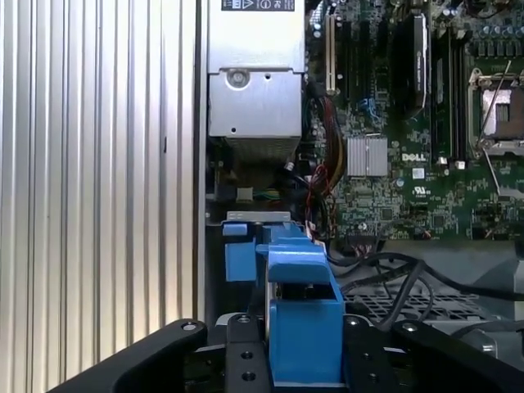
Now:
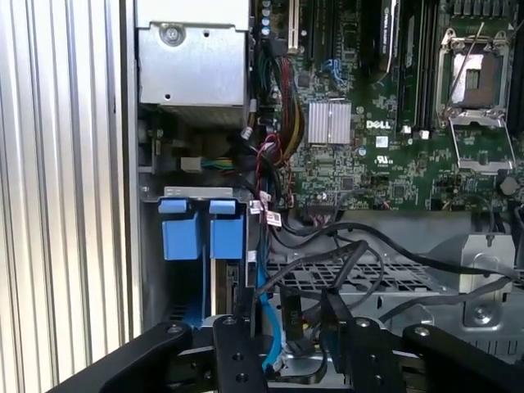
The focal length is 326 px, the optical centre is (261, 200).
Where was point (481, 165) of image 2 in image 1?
[521, 193]
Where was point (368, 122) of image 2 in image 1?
[404, 155]
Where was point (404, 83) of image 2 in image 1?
[436, 118]
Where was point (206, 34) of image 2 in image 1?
[268, 77]
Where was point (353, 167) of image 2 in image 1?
[391, 198]
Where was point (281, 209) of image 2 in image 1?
[323, 239]
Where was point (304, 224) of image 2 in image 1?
[344, 255]
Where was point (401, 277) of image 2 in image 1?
[450, 307]
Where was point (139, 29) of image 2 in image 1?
[210, 75]
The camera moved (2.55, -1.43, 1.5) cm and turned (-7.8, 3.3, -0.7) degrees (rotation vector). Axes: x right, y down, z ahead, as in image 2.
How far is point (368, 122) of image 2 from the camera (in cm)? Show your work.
Same point in image 1: (404, 155)
Lens distortion: small
With the camera's turn undone = (404, 155) rotated by (7.8, -3.3, 0.7) degrees = (387, 112)
Disparity in x = 387 − 368 = 19 px
Pixels from centre = 387 − 261 = 126 px
Depth = (focal length × move right − pixels from centre × move ahead) ÷ disparity = (326 × 2.55 − 126 × 1.5) ÷ 19 = (831.3 − 189) ÷ 19 = 642.3 ÷ 19 = 33.8 cm
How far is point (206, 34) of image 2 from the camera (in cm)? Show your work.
Same point in image 1: (268, 77)
Lens distortion: small
With the camera's turn undone = (268, 77) rotated by (7.8, -3.3, 0.7) degrees = (251, 23)
Disparity in x = 251 − 206 = 45 px
Pixels from centre = 251 − 261 = -10 px
Depth = (focal length × move right − pixels from centre × move ahead) ÷ disparity = (326 × 2.55 − (-10) × 1.5) ÷ 45 = (831.3 − (-15)) ÷ 45 = 846.3 ÷ 45 = 18.8 cm
